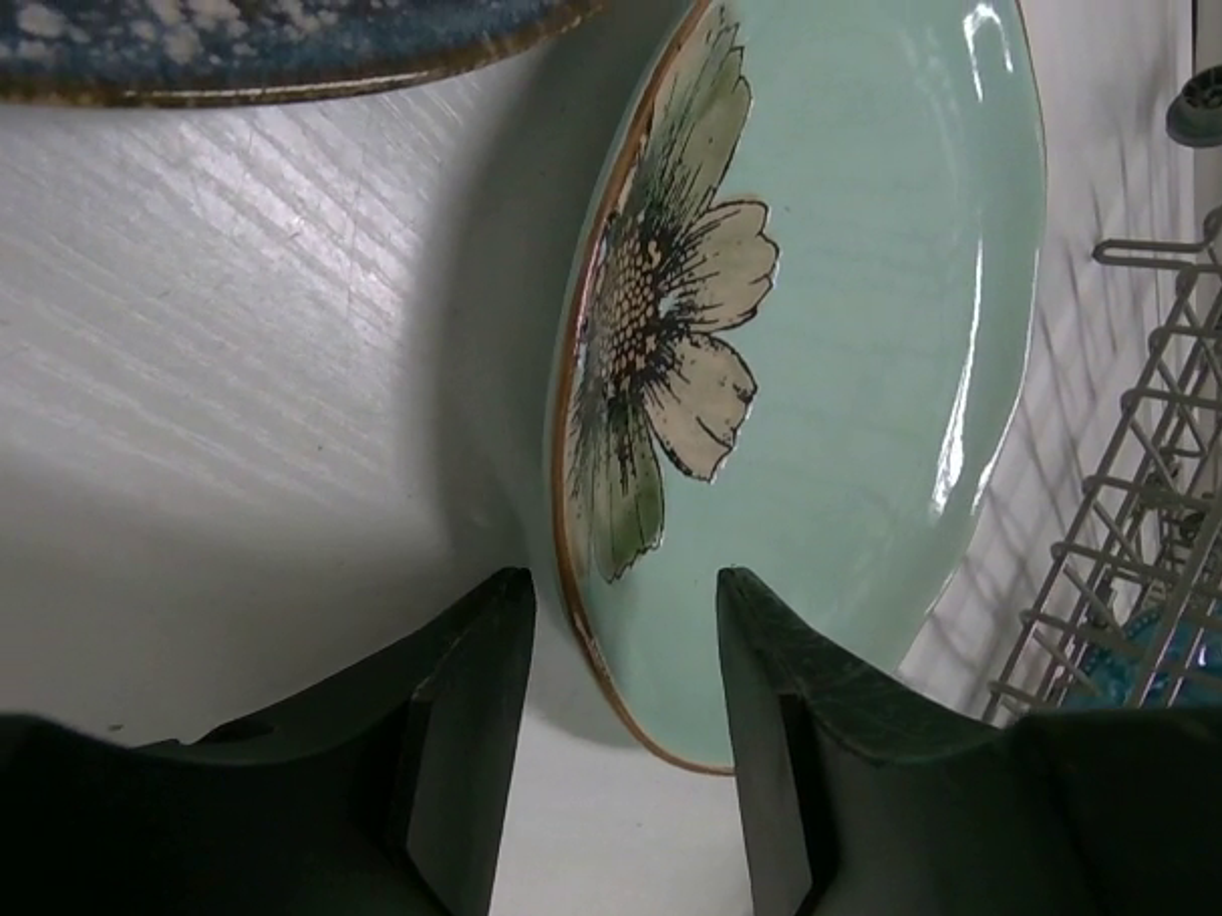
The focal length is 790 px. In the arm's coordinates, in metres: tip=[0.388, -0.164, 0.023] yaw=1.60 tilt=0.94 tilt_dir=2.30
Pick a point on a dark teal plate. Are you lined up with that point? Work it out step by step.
Dark teal plate: at (69, 51)
Going straight down, the gripper lands at: (609, 576)
Offset right in the picture ≈ -0.072 m
Offset up in the picture ≈ 0.079 m
Picture right, in the arm's axes = (cos(yaw), sin(yaw)) = (cos(1.60), sin(1.60)) = (-0.029, 1.000)
Picture up, in the arm's axes = (-sin(yaw), cos(yaw)) = (-1.000, -0.029)
Move = offset right × picture right + offset up × picture up = -0.072 × (-0.029, 1.000) + 0.079 × (-1.000, -0.029) = (-0.077, -0.074) m
Goal = tip + move = (0.388, -0.164) + (-0.077, -0.074) = (0.311, -0.238) m
Distance to move = √((-0.077)² + (-0.074)²) = 0.107 m
Lined up (within 0.02 m)? 0.107 ≥ 0.02, so no
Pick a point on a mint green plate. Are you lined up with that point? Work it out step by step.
Mint green plate: at (790, 367)
Going straight down, the gripper lands at: (609, 576)
Offset right in the picture ≈ 0.066 m
Offset up in the picture ≈ 0.030 m
Picture right, in the arm's axes = (cos(yaw), sin(yaw)) = (cos(1.60), sin(1.60)) = (-0.029, 1.000)
Picture up, in the arm's axes = (-sin(yaw), cos(yaw)) = (-1.000, -0.029)
Move = offset right × picture right + offset up × picture up = 0.066 × (-0.029, 1.000) + 0.030 × (-1.000, -0.029) = (-0.032, 0.065) m
Goal = tip + move = (0.388, -0.164) + (-0.032, 0.065) = (0.356, -0.099) m
Distance to move = √((-0.032)² + 0.065²) = 0.072 m
Lined up (within 0.02 m)? 0.072 ≥ 0.02, so no
